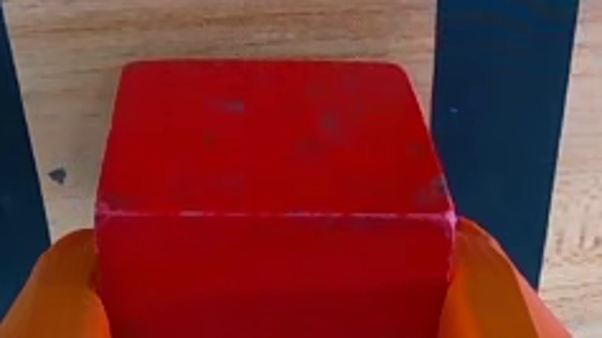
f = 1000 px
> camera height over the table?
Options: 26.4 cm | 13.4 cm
13.4 cm
